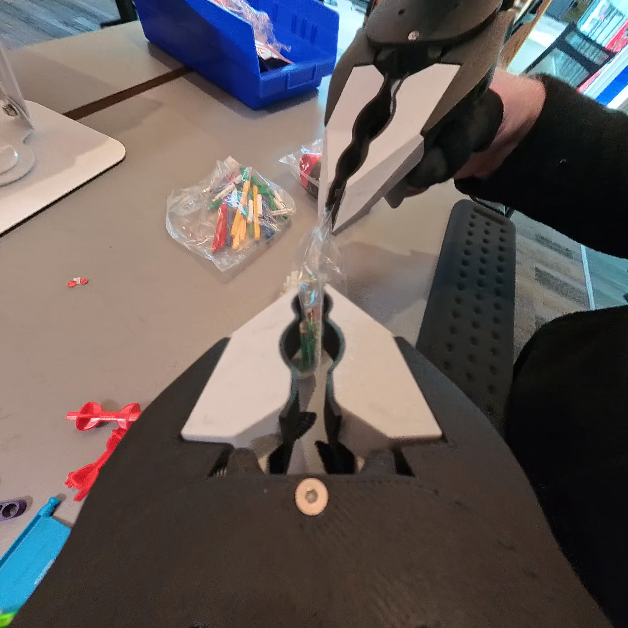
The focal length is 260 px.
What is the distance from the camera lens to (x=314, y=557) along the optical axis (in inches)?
1.66

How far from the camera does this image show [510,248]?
36.8 centimetres

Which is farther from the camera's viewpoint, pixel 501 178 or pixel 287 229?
pixel 287 229

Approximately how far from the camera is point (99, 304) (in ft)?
0.76

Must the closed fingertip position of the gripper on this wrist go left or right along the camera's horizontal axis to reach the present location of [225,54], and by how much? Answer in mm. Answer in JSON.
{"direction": "left", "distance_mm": 132}

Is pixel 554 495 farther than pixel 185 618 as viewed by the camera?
Yes

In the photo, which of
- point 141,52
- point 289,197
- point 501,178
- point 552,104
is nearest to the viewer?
point 552,104

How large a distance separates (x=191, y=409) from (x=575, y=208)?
1.078ft

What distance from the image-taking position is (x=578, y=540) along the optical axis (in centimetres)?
14.6

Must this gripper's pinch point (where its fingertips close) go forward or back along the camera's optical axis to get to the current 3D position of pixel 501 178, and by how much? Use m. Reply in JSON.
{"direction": "forward", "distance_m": 0.078}

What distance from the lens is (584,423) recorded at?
17.5cm

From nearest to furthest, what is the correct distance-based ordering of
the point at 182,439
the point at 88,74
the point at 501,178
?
the point at 182,439, the point at 501,178, the point at 88,74

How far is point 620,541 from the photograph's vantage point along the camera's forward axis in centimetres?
12.9

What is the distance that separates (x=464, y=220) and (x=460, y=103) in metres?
0.29

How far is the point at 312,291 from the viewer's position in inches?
4.82

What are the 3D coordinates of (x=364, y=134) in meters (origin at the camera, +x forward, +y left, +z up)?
(0.159, -0.030, 0.109)

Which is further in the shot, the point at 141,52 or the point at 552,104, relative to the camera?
the point at 141,52

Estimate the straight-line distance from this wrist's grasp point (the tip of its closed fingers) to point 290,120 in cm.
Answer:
43.1

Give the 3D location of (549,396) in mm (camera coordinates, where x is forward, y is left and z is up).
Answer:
(211, -189, -67)

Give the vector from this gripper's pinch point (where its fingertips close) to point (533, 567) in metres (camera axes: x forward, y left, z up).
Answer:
(-0.108, -0.036, -0.058)

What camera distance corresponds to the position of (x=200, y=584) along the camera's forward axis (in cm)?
4.0

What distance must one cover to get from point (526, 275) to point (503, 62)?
96.44 inches

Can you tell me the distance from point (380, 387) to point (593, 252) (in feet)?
10.99

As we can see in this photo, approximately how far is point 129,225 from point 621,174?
0.44 metres

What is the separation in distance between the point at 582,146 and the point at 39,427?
1.472 feet

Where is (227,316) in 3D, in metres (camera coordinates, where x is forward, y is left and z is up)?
(0.252, 0.083, -0.003)

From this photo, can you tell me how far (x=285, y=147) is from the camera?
1.333 feet
